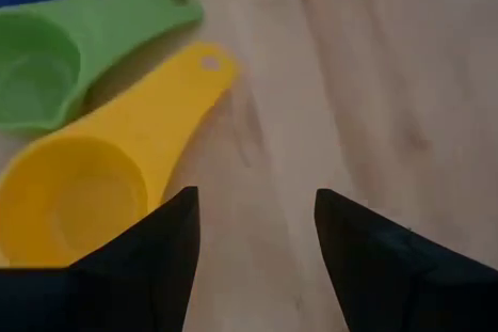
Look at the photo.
Advance the TCP 70 mm along its approach direction: would it remain short of the yellow cup @ (70, 203)? Return a boolean.
False
Is the yellow cup @ (70, 203) leftwards compared to the claw? Return a boolean.
True
